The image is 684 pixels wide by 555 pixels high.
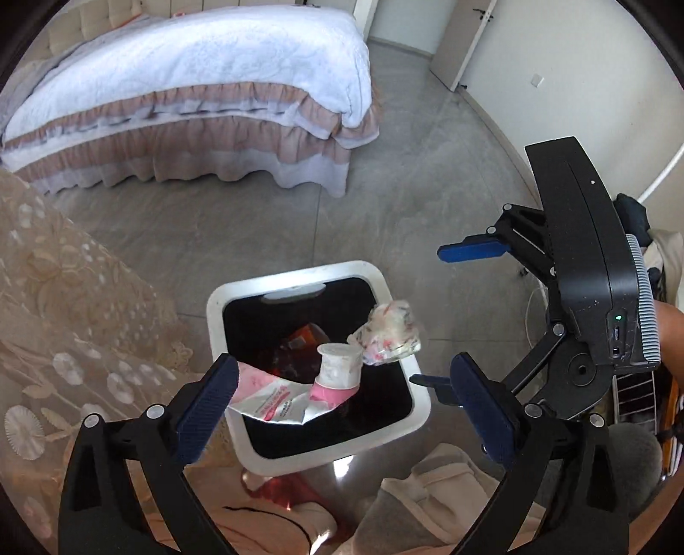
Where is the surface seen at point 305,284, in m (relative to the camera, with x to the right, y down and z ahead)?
(-0.041, 0.008, 0.291)

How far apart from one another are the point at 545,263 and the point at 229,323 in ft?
0.96

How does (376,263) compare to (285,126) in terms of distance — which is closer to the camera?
(285,126)

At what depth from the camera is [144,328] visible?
0.33 m

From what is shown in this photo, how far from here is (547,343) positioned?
10.2 cm

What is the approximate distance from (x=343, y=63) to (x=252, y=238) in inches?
18.29

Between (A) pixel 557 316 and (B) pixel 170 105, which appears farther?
(B) pixel 170 105

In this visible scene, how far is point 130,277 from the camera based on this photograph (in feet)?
0.97

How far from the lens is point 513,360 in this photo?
608 mm

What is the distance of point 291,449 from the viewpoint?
0.21 meters

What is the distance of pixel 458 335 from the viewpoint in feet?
2.02

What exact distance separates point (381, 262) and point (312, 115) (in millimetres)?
394

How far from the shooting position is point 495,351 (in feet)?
2.00

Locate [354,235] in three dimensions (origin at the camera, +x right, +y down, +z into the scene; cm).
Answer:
(3.4, -11.1, 69.7)

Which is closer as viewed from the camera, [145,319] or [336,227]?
[145,319]

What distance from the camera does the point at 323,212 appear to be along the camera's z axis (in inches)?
28.17

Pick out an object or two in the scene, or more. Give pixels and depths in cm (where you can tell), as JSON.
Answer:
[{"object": "white-rimmed bin", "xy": [421, 410], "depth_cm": 23.8}, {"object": "white cap", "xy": [339, 367]}, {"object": "crumpled plastic bag", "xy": [391, 333]}]

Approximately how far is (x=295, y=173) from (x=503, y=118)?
1.64m
